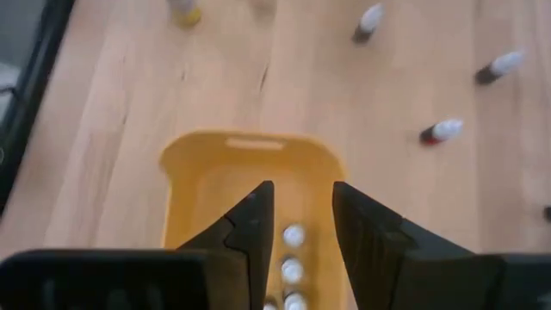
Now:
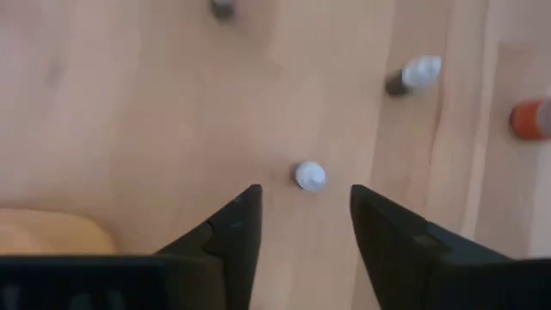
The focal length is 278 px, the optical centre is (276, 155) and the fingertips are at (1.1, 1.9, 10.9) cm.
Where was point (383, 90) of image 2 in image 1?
[473, 81]
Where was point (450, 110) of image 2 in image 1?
[525, 94]
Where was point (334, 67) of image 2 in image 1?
[437, 68]
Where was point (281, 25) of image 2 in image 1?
[399, 43]
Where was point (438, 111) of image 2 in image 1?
[516, 94]
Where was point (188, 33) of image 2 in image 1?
[342, 52]
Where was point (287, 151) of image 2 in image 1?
[415, 123]
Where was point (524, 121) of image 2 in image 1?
out of view
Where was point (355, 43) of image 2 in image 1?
[448, 53]
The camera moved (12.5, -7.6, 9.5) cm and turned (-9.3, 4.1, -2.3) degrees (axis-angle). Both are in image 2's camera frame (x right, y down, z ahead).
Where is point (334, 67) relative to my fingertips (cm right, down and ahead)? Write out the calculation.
In image 1: (437, 68)
Lens distortion: small
With the camera's turn undone = (437, 68) rotated by (9.3, -4.1, 2.3) degrees = (425, 27)
Disparity in x = 425 - 334 = 91 px
Pixels from centre = 425 - 276 = 149 px
Depth = (focal length * move right - pixels from centre * move ahead) / disparity = (278 * 12.5 - 149 * 9.5) / 91 = (3475 - 1415.5) / 91 = 2059.5 / 91 = 22.6 cm
Right of the camera = (x - centre x) * depth / focal length = (334 - 276) * 22.6 / 278 = 4.7 cm
Down from the camera = (y - centre y) * depth / focal length = (67 - 155) * 22.6 / 278 = -7.2 cm
Offset = (right, down, depth) - fingertips = (4.7, -7.2, 22.6) - (1.1, 1.9, 10.9) = (3.6, -9.1, 11.7) cm
Would closing now pinch that exact spot? no
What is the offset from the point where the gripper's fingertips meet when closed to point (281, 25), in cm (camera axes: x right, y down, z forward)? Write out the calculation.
In image 1: (399, 43)
Lens distortion: small
With the camera's turn undone = (399, 43) rotated by (9.3, -4.1, 2.3) degrees = (390, -4)
Disparity in x = 390 - 281 = 109 px
Pixels from centre = 390 - 276 = 114 px
Depth = (focal length * move right - pixels from centre * move ahead) / disparity = (278 * 12.5 - 114 * 9.5) / 109 = (3475 - 1083) / 109 = 2392 / 109 = 21.9 cm
Right of the camera = (x - centre x) * depth / focal length = (281 - 276) * 21.9 / 278 = 0.4 cm
Down from the camera = (y - centre y) * depth / focal length = (25 - 155) * 21.9 / 278 = -10.2 cm
Offset = (right, down, depth) - fingertips = (0.4, -10.2, 21.9) - (1.1, 1.9, 10.9) = (-0.7, -12.1, 11.0) cm
Would closing now pinch that exact spot? no
